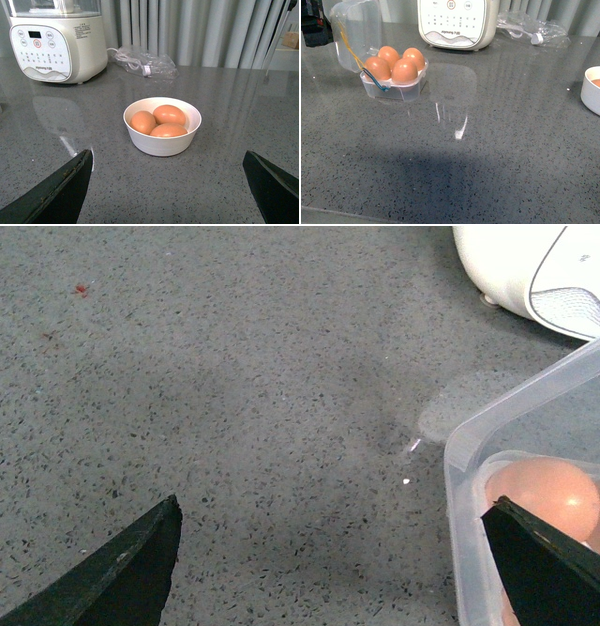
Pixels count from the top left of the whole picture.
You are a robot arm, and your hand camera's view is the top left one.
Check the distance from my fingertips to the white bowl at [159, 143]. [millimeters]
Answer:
The Euclidean distance from the gripper fingertips to the white bowl at [159, 143] is 142 millimeters.
